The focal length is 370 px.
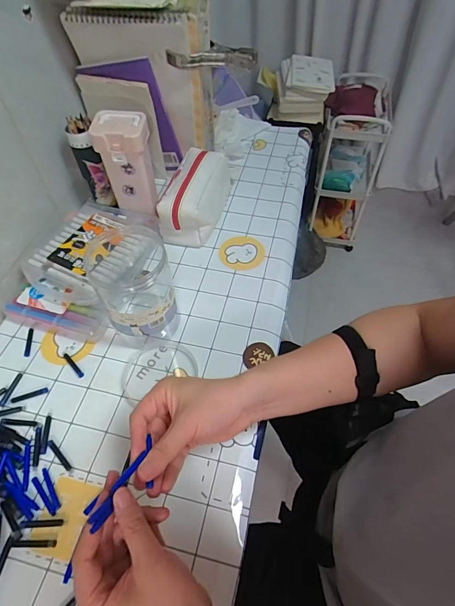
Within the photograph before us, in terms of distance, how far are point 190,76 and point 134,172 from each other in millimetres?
190

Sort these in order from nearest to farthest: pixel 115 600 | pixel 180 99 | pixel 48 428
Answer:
1. pixel 115 600
2. pixel 48 428
3. pixel 180 99

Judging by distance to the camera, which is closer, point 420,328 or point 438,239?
point 420,328

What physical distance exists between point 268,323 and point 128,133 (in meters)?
0.366

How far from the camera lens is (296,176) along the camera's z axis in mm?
797

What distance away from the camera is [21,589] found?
0.375 meters

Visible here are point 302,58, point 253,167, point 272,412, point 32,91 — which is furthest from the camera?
point 302,58

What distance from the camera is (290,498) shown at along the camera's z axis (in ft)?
3.622

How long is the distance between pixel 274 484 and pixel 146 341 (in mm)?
810

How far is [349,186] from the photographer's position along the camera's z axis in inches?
58.55

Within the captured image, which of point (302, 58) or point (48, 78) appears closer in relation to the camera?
point (48, 78)

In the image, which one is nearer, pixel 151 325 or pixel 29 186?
pixel 151 325

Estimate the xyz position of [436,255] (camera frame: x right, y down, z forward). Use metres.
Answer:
(0.991, -0.226, 1.744)

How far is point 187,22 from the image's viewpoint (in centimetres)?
56.3

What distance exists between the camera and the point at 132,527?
307 mm

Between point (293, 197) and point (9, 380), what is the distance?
1.975 ft

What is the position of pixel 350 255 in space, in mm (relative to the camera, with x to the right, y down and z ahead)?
(574, -224, 1724)

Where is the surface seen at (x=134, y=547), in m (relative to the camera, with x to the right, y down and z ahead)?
(-0.075, 0.199, 0.299)

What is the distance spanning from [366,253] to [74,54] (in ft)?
4.811

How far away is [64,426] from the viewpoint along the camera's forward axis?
0.472 metres

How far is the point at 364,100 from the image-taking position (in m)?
1.411

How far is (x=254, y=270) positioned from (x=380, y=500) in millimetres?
378

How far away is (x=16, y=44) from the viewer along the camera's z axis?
50.7cm
